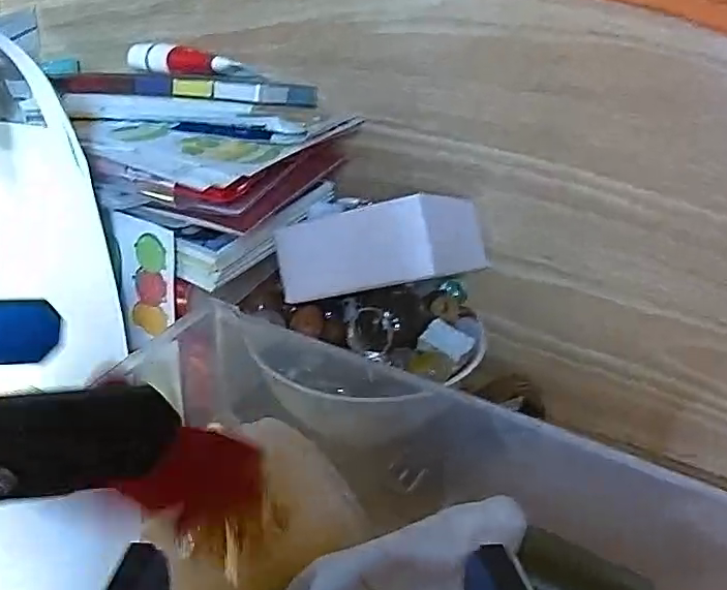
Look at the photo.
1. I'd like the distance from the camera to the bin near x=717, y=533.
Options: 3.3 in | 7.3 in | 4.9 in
7.3 in
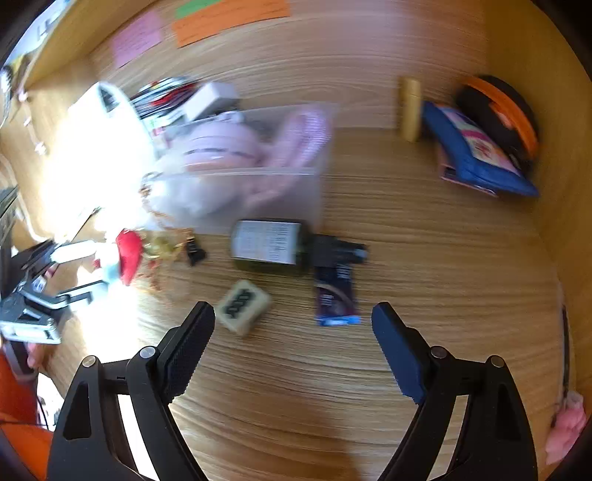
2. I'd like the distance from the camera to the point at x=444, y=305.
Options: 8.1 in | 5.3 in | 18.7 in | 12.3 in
5.3 in
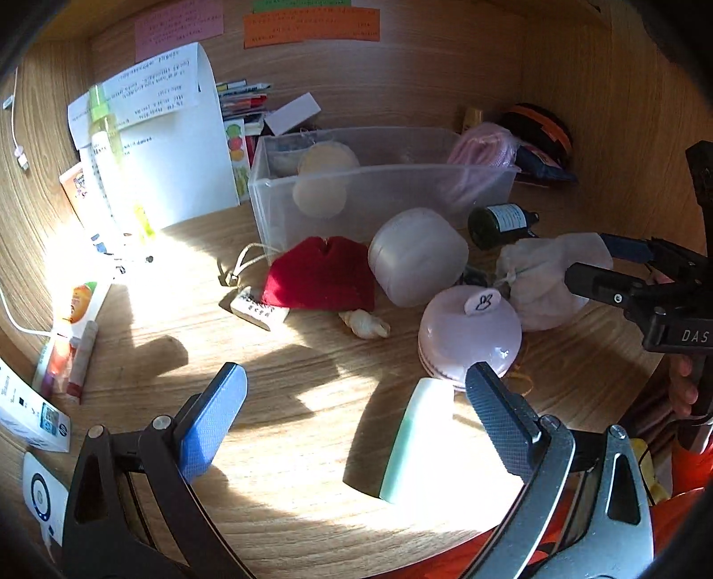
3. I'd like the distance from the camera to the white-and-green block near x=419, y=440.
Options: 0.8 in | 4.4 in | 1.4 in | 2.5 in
4.4 in
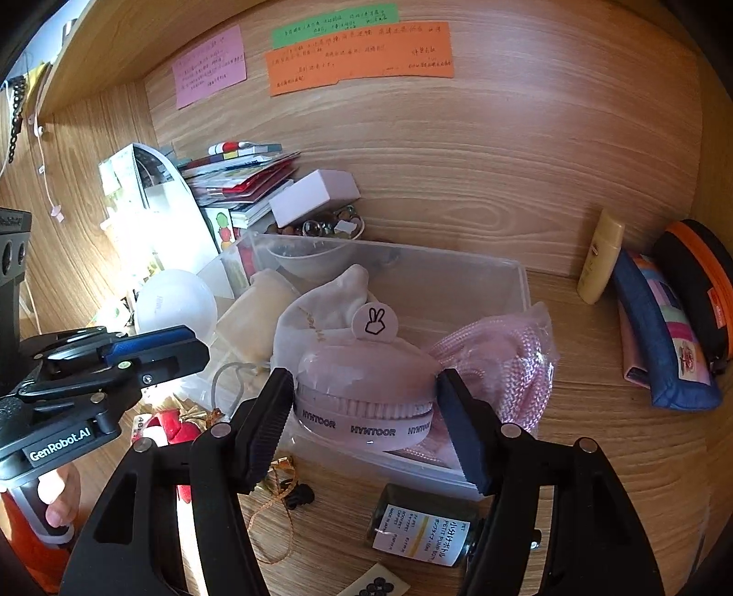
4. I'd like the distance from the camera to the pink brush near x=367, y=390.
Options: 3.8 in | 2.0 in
3.8 in
